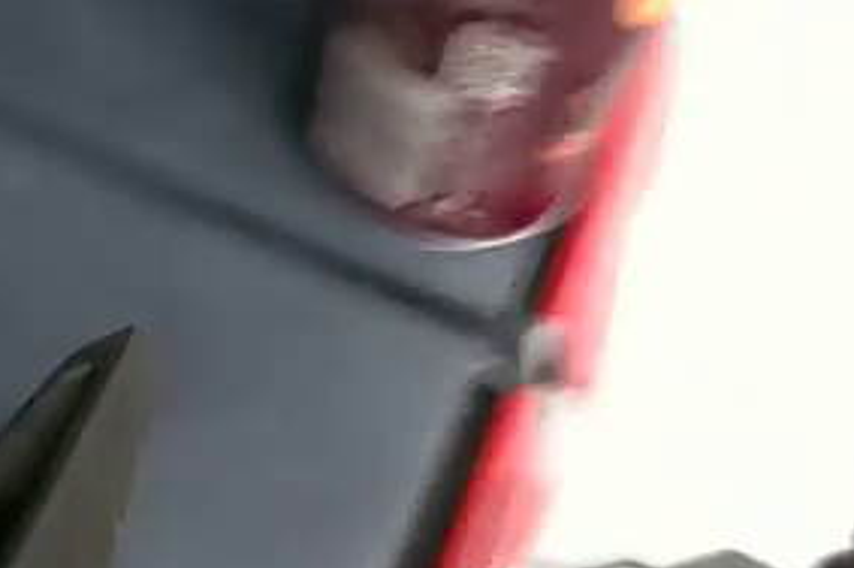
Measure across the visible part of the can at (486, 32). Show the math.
Physical span ≈ 5.2 cm
Opposite edges: (340, 8), (632, 57)
Apparent span = √((632 − 340)² + (57 − 8)²) = 296 px
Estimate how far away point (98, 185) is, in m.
0.205
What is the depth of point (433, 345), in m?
0.208
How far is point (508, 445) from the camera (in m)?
0.209
